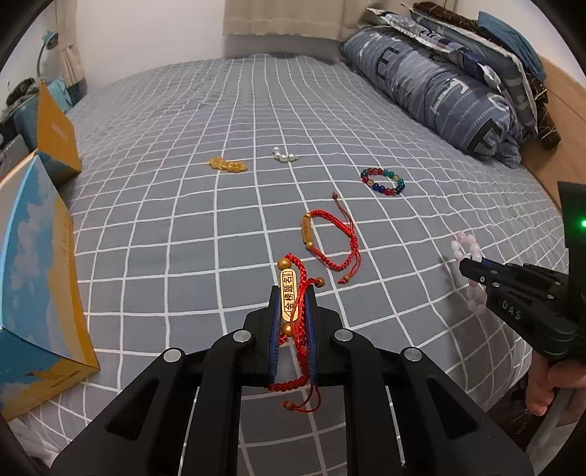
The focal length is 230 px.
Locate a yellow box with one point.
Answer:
(58, 135)

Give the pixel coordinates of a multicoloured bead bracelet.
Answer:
(382, 181)

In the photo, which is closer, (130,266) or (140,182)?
(130,266)

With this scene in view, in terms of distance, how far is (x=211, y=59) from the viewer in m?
0.771

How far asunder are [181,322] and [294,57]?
45.23 inches

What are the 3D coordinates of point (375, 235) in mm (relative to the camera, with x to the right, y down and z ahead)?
(93, -6, 236)

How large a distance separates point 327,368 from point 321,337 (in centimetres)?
1.3

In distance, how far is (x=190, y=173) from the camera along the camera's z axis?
0.280 meters

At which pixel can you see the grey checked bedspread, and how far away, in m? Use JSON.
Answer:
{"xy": [183, 238], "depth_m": 0.209}

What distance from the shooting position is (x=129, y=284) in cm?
17.2

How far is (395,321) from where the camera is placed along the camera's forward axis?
0.175m

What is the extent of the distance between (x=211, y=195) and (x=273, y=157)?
118 mm

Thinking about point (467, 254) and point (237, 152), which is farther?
point (237, 152)

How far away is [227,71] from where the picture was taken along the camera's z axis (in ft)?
2.302

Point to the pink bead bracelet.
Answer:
[465,245]

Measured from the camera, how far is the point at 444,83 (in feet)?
1.340

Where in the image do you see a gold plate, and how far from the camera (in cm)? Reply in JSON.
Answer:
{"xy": [287, 289], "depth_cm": 11.3}

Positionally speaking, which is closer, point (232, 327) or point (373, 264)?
point (232, 327)

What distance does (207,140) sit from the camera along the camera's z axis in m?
0.352

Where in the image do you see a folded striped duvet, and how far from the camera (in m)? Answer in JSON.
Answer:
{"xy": [439, 88], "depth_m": 0.424}

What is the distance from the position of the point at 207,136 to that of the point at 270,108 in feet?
0.677

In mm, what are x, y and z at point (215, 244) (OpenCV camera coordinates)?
(-73, 4, 209)

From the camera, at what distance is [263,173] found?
0.288 metres
